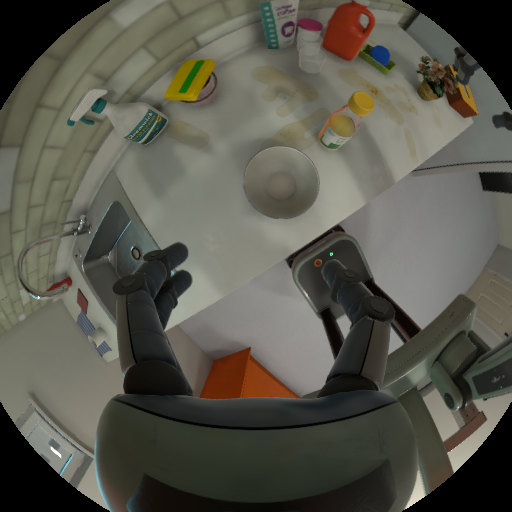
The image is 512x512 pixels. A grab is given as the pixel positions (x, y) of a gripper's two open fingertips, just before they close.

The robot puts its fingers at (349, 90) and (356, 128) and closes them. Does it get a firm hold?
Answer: Yes

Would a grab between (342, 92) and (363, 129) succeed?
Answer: Yes

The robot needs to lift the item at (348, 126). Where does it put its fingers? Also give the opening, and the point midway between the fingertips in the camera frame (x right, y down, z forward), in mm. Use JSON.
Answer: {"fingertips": [[339, 99], [368, 123]], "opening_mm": 59, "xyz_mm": [153, -224, 179]}

